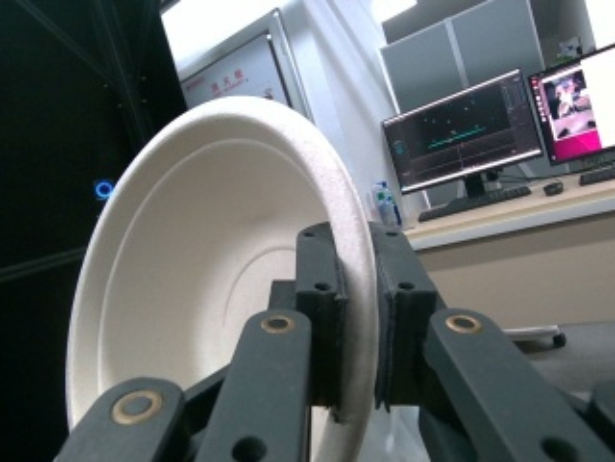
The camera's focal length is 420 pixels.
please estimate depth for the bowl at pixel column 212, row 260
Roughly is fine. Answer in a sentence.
The camera is separated from the bowl at pixel column 212, row 260 by 0.2 metres.
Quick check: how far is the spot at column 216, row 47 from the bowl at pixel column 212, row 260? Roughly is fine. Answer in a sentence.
The segment joining the spot at column 216, row 47 and the bowl at pixel column 212, row 260 has a length of 1.7 metres.
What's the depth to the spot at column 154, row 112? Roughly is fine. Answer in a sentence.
The range from the camera to the spot at column 154, row 112 is 1.8 metres.
